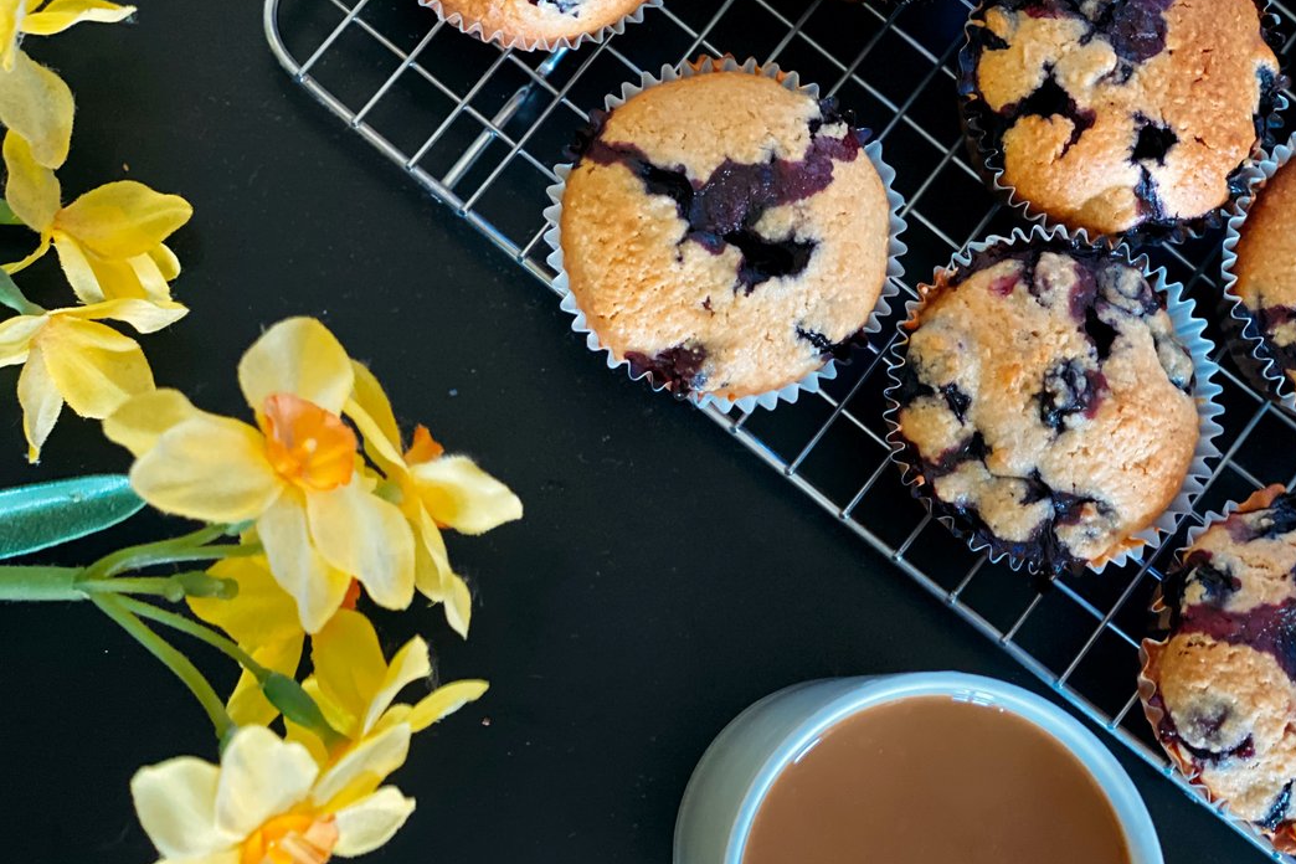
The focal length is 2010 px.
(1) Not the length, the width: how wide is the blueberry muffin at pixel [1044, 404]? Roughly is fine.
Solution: Roughly 66 millimetres
